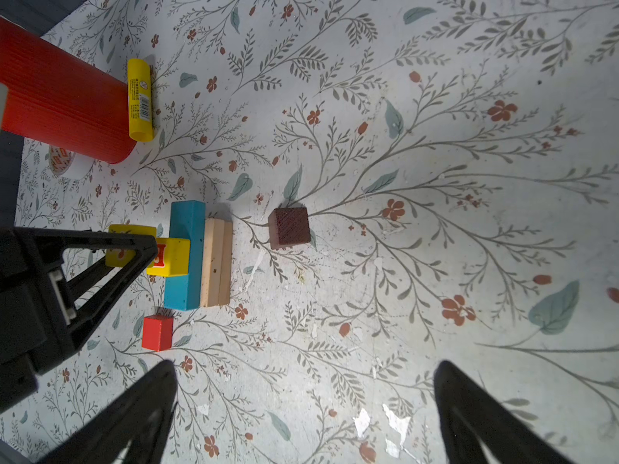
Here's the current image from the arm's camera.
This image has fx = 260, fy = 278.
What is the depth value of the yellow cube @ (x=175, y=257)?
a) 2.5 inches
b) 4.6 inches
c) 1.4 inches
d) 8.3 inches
d
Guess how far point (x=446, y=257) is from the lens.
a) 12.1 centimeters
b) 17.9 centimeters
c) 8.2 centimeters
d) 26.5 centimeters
b
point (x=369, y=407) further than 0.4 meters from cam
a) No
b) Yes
a
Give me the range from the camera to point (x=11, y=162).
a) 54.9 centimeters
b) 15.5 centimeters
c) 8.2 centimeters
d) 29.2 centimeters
a
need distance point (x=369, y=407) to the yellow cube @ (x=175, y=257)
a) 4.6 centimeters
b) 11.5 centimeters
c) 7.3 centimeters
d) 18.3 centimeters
d
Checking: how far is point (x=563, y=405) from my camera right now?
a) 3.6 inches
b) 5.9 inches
b
